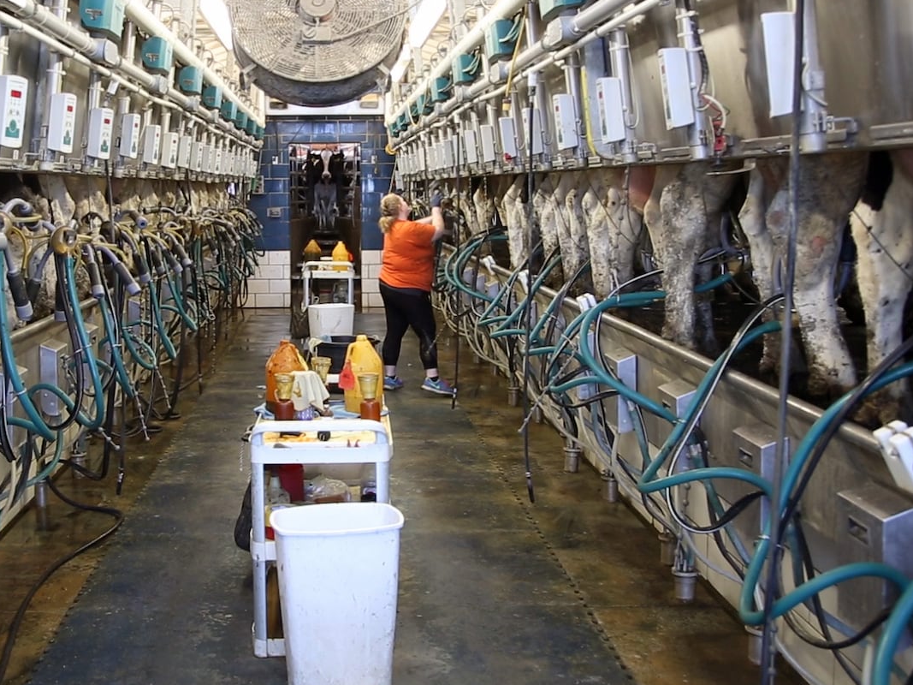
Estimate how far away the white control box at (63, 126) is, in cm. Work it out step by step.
Endpoints: (64, 92), (60, 152)
True size ≈ 24.8 cm
Size in the image = √((64 − 60)² + (152 − 92)²) = 60 px
Focal length ≈ 1000 px
Distance = focal length × true size / size in the image = 1000 × 24.8 / 60 = 413.3 cm
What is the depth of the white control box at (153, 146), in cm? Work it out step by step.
Endpoints: (153, 124), (150, 164)
True size ≈ 25.3 cm
Size in the image = √((153 − 150)² + (164 − 124)²) = 40 px
Distance = focal length × true size / size in the image = 1000 × 25.3 / 40 = 632.5 cm
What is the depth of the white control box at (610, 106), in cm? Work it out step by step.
Endpoints: (606, 76), (615, 142)
True size ≈ 23.8 cm
Size in the image = √((615 − 606)² + (142 − 76)²) = 67 px
Distance = focal length × true size / size in the image = 1000 × 23.8 / 67 = 355.2 cm
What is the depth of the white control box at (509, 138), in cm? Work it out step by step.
Endpoints: (505, 116), (511, 160)
True size ≈ 24.7 cm
Size in the image = √((511 − 505)² + (160 − 116)²) = 44 px
Distance = focal length × true size / size in the image = 1000 × 24.7 / 44 = 561.4 cm
